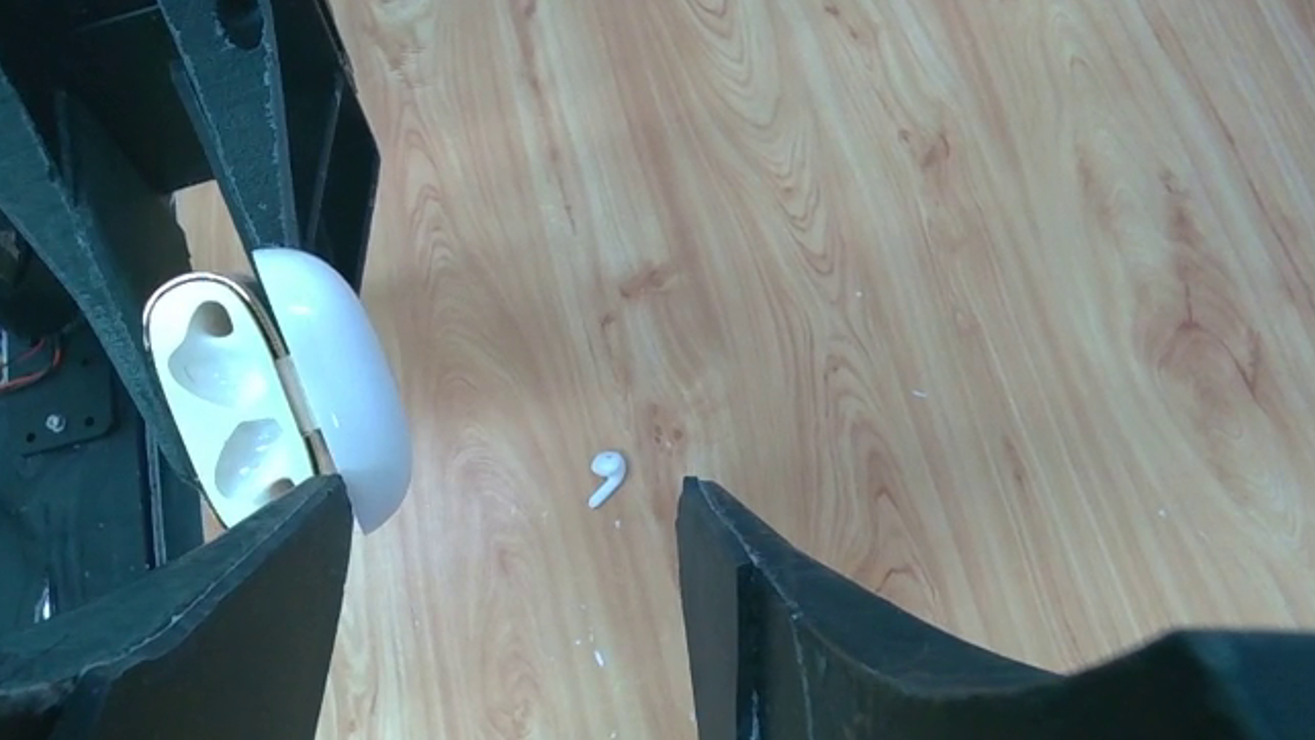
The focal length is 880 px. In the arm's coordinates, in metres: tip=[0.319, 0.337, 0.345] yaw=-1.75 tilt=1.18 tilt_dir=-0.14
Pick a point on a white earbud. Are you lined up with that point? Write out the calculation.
White earbud: at (610, 463)
Spot straight below the gripper: (610, 616)
Error right in the picture ≈ 0.004 m
Error up in the picture ≈ 0.081 m
Picture right, in the arm's axes = (cos(yaw), sin(yaw)) = (cos(-1.75), sin(-1.75)) = (-0.178, -0.984)
Picture up, in the arm's axes = (-sin(yaw), cos(yaw)) = (0.984, -0.178)
Move = error right × picture right + error up × picture up = 0.004 × (-0.178, -0.984) + 0.081 × (0.984, -0.178) = (0.079, -0.018) m
New position = tip + move = (0.319, 0.337) + (0.079, -0.018) = (0.398, 0.319) m
Length of the move = √(0.079² + (-0.018)²) = 0.081 m
Lined up (within 0.02 m)? 0.081 ≥ 0.02, so no
